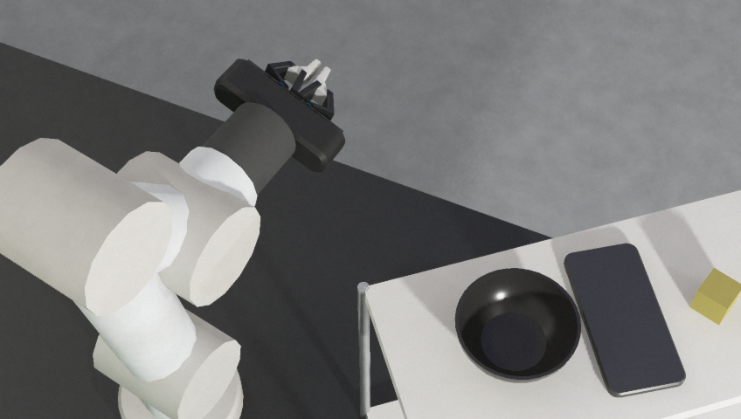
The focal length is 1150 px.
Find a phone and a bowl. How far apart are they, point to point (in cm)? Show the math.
Phone: pixel (624, 320), depth ≈ 102.1 cm
Bowl: pixel (517, 325), depth ≈ 102.4 cm
Difference across the image ≈ 9.5 cm
Depth difference = 102.4 - 102.1 = 0.3 cm
Total distance = √(difference across the image² + depth difference²) = √(9.5² + 0.3²) = 9.5 cm
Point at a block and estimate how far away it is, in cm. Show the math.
Pixel: (716, 296)
Edges: (704, 315), (728, 276)
Span in the image = √((728 - 704)² + (315 - 276)²) = 46 px
True span ≈ 4.0 cm
Distance = focal length · true span / span in the image = 1150 · 4.0 / 46 = 100.0 cm
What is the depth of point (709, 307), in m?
1.019
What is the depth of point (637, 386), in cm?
98.6
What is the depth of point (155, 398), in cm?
115.6
